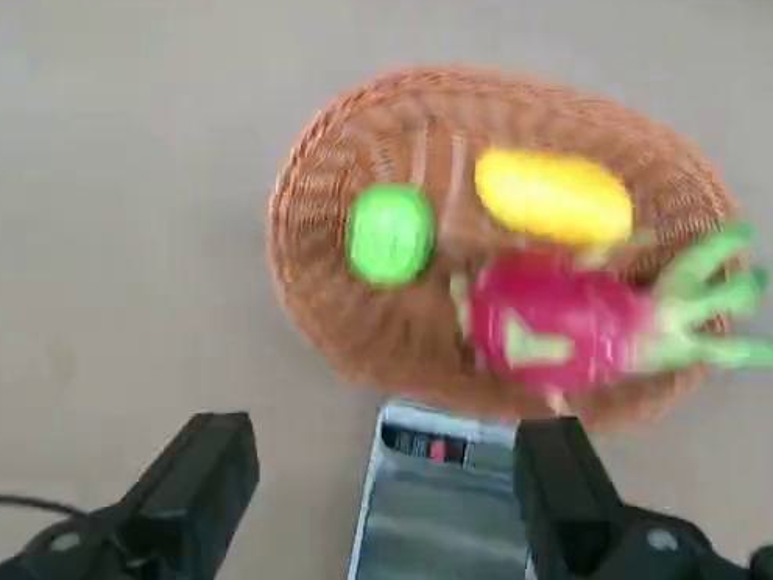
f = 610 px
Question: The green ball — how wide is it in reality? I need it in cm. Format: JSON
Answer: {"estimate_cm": 6.1}

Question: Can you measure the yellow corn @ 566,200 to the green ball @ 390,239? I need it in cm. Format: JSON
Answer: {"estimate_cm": 12.7}

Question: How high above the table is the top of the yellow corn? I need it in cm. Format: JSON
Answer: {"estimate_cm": 6.6}

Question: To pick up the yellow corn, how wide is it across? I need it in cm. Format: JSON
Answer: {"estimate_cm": 6.1}

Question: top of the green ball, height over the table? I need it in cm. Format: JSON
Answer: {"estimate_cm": 7.7}

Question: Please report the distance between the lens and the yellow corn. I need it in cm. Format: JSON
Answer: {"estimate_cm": 42.6}

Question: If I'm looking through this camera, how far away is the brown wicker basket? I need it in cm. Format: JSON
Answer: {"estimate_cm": 47.5}

